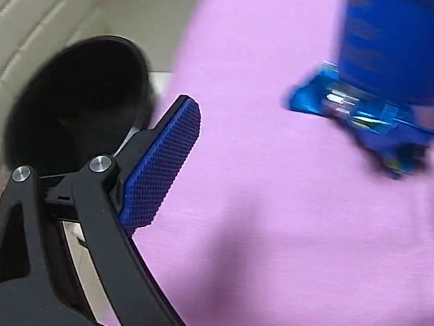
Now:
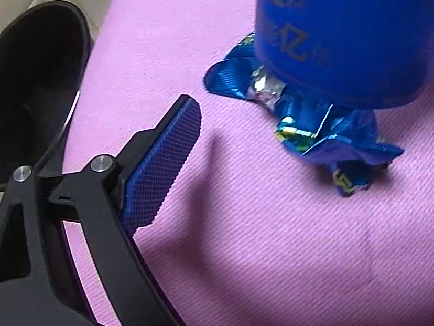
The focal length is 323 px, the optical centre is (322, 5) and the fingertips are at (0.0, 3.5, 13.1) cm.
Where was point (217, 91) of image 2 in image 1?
[294, 108]
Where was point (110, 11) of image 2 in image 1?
[182, 47]
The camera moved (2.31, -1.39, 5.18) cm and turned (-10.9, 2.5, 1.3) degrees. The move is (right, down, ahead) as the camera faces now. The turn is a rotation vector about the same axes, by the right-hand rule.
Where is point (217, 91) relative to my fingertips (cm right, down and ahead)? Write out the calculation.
In image 1: (294, 108)
Lens distortion: too large to triangulate
Estimated depth: about 13.8 cm
Right of the camera: about -4.8 cm
Down from the camera: about 3.9 cm
From the fingertips = (right, down, depth) - fingertips = (-4.8, 3.9, 13.8) - (0.0, 3.5, 13.1) = (-4.8, 0.4, 0.7) cm
Between the fingers? maybe
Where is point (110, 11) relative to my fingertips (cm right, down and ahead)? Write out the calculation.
In image 1: (182, 47)
Lens distortion: too large to triangulate
Estimated depth: about 18.3 cm
Right of the camera: about -14.2 cm
Down from the camera: about 0.4 cm
From the fingertips = (right, down, depth) - fingertips = (-14.2, 0.4, 18.3) - (0.0, 3.5, 13.1) = (-14.2, -3.1, 5.2) cm
Between the fingers? no
